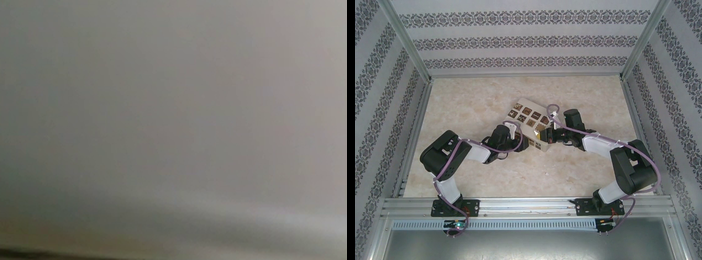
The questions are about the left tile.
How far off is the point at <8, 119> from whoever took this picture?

The camera is 4.4 cm from the point at <8, 119>.

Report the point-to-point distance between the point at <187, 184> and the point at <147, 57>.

1.2 cm or so.

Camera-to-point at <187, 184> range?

Looks like 4.6 cm.

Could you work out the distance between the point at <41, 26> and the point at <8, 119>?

Looks like 0.9 cm.

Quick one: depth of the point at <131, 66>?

4.6 cm from the camera.

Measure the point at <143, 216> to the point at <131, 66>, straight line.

About 1.4 cm apart.

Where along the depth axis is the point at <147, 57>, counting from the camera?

I'd estimate 4.6 cm.

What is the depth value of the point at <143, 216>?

Somewhere near 4.6 cm.

